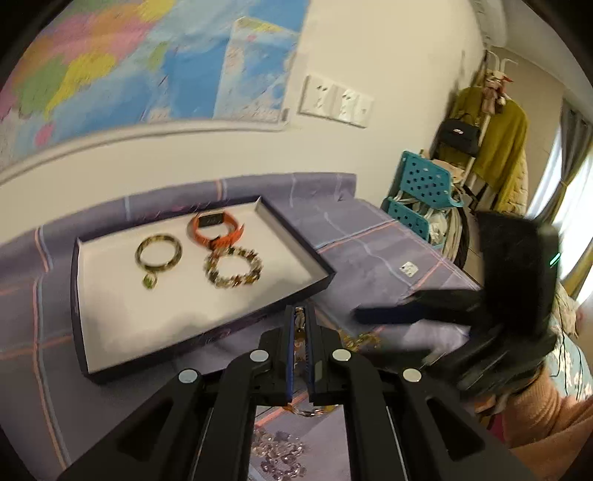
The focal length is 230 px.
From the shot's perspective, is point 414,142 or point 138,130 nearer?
point 138,130

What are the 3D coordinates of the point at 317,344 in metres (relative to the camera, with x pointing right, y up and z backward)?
(0.008, -0.035, -0.084)

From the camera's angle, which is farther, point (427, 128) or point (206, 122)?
point (427, 128)

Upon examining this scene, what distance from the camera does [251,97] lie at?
1.030 feet

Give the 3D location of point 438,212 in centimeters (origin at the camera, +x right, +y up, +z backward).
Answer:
(63.5, 19.1, -86.4)

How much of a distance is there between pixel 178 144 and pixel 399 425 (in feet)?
1.30

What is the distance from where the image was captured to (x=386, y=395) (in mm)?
61

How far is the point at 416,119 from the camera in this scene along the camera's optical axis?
27.35 inches

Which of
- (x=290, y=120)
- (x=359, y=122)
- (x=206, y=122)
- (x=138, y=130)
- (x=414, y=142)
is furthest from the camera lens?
(x=414, y=142)

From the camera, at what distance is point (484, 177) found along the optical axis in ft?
2.56

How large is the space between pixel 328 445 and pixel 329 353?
0.14 meters

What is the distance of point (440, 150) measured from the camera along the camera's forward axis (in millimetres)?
962

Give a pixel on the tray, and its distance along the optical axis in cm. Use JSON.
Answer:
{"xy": [293, 237], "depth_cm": 32.6}

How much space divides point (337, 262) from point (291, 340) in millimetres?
263

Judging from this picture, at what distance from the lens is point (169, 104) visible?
237 mm

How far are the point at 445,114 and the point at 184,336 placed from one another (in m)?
1.39

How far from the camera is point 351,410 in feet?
0.17

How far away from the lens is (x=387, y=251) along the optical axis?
1.311 ft
